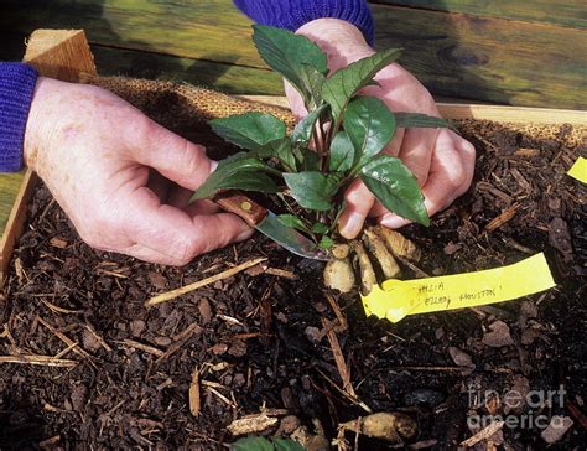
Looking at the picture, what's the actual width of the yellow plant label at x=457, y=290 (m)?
0.019 m
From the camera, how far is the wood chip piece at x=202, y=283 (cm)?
65.7 cm
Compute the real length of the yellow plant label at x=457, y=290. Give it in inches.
4.3 in
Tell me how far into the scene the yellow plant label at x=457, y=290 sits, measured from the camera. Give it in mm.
643 mm
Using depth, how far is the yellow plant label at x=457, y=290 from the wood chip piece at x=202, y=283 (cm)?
14.7 cm
